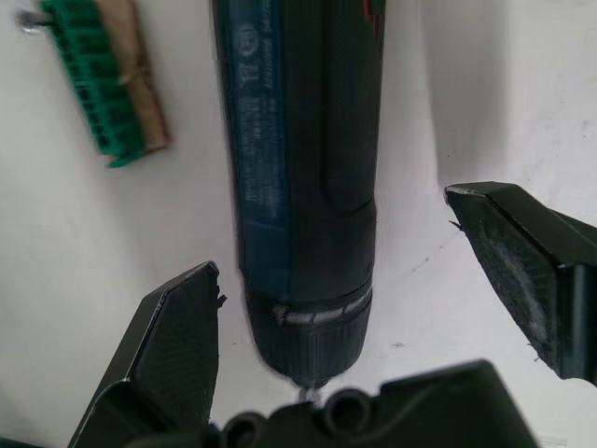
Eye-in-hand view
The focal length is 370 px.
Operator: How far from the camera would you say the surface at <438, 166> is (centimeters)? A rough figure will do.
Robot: About 10 cm.
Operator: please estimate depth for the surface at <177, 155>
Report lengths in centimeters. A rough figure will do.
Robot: About 12 cm.
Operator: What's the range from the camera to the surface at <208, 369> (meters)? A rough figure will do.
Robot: About 0.09 m.
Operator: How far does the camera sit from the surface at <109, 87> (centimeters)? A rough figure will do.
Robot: About 11 cm.
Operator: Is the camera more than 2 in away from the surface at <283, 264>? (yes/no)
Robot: Yes.
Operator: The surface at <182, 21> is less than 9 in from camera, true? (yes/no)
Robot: Yes.
